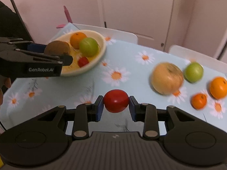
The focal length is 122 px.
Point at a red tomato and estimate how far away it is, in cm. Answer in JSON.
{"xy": [116, 101], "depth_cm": 12.7}
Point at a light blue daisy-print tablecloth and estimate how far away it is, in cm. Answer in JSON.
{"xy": [126, 61], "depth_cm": 33.4}
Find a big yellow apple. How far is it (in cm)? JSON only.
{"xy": [167, 78], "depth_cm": 21.8}
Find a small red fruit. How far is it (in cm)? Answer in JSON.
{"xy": [83, 61], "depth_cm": 30.1}
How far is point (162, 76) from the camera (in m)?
0.224
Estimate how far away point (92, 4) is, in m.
1.168
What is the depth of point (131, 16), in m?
1.206
